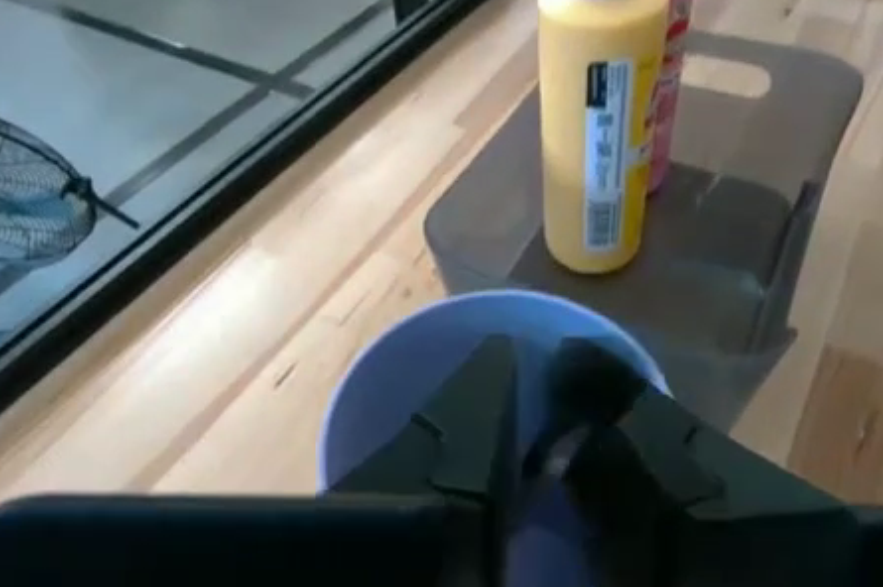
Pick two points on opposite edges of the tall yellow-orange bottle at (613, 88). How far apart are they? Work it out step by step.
Actual span ~ 4.4 cm
Edges: (540, 88), (653, 88)
Span in pixels = 653 - 540 = 113 px
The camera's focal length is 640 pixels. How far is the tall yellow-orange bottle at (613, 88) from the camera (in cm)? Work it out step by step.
Distance = focal length * actual span / span in pixels = 640 * 4.4 / 113 = 24.9 cm
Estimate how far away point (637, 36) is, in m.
0.232
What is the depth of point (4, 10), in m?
2.787
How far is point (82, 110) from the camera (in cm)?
220.0
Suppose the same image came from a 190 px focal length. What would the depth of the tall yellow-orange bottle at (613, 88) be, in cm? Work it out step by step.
Distance = focal length * actual span / span in pixels = 190 * 4.4 / 113 = 7.4 cm
